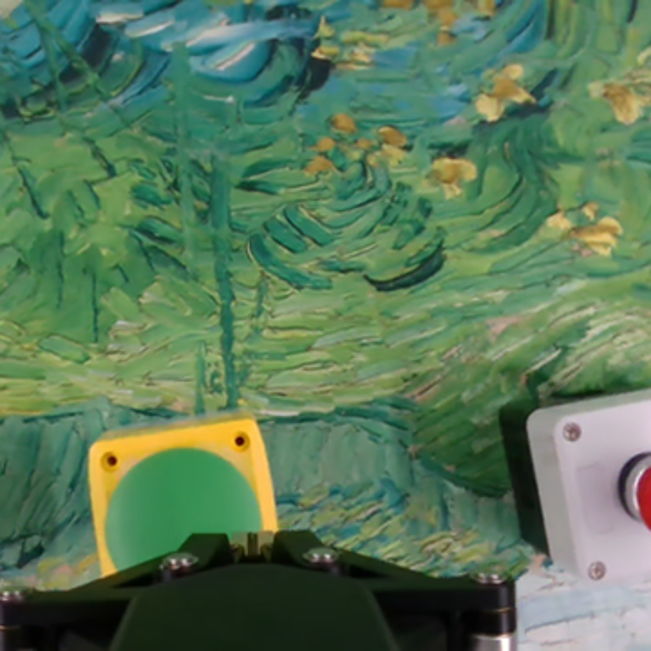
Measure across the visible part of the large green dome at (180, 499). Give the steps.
True size ≈ 5.5 cm
Edges: (107, 520), (244, 481)
Apparent size = √((244 - 107)² + (520 - 481)²) = 142 px
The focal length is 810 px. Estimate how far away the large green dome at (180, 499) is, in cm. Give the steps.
Distance = focal length × true size / apparent size = 810 × 5.5 / 142 = 31.4 cm
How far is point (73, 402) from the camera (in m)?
0.398
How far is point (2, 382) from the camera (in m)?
0.396
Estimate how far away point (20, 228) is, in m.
0.396
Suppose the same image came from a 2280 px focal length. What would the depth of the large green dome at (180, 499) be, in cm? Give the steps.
Distance = focal length × true size / apparent size = 2280 × 5.5 / 142 = 88.3 cm
